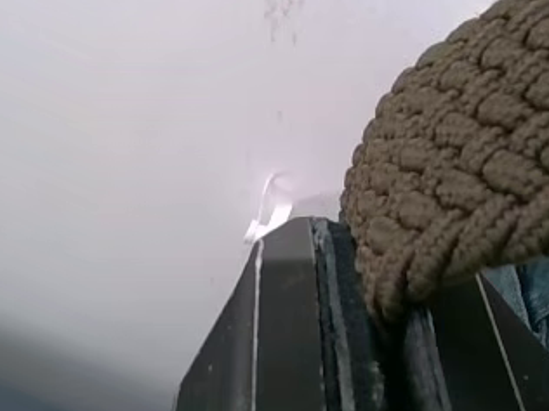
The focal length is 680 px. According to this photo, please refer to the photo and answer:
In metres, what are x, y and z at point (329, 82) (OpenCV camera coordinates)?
(0.058, -0.131, 0.722)

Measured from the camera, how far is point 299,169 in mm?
785

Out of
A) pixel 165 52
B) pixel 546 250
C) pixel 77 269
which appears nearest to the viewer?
pixel 546 250

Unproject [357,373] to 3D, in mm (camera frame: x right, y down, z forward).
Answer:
(8, 16, 63)

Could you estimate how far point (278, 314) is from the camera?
0.222 feet

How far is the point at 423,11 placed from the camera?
0.66 m

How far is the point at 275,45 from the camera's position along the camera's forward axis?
71.8 cm

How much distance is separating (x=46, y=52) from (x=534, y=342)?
0.80 meters

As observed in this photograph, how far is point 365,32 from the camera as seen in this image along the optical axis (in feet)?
2.24

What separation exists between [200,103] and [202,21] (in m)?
0.09

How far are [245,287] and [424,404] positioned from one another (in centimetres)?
2.3

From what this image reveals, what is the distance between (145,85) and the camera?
780 millimetres

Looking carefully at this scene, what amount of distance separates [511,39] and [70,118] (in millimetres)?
805

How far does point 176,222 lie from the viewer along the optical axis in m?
0.86

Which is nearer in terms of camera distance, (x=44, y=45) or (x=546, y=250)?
(x=546, y=250)

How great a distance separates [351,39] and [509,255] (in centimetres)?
65.5

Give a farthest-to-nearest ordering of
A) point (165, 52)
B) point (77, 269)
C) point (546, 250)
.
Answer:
1. point (77, 269)
2. point (165, 52)
3. point (546, 250)

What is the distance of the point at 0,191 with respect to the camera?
0.91 metres

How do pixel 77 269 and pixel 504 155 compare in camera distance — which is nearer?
pixel 504 155

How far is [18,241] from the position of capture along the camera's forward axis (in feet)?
3.10

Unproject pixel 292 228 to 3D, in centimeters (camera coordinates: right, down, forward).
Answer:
(0.2, 0.3, 8.1)

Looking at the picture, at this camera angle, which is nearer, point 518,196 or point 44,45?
point 518,196

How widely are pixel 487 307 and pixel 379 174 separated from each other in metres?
0.02
